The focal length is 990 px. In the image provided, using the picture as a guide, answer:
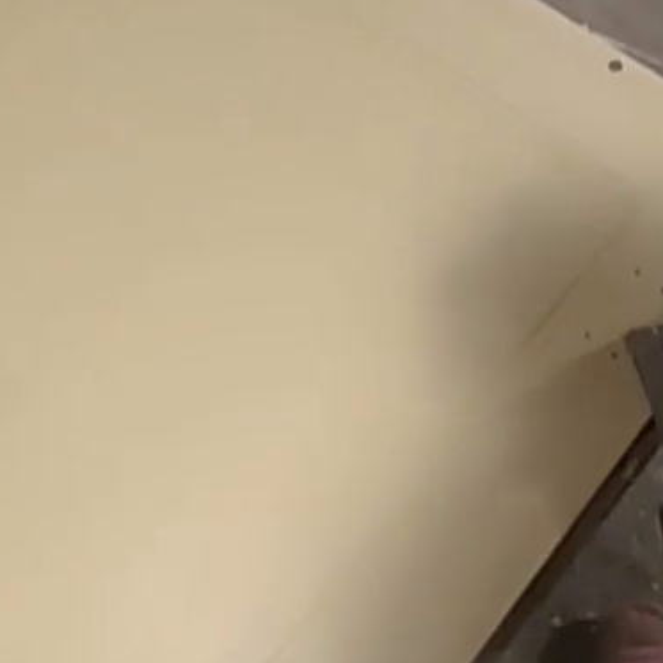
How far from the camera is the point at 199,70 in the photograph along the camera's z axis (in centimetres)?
43.3

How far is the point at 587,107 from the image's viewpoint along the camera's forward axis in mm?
387

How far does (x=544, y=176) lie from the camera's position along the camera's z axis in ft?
1.256

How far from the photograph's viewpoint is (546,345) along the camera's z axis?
36.6 cm

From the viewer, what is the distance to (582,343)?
1.188 feet

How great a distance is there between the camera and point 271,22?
432 mm

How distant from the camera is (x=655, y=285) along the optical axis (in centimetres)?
36.2

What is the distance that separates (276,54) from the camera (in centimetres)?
42.7
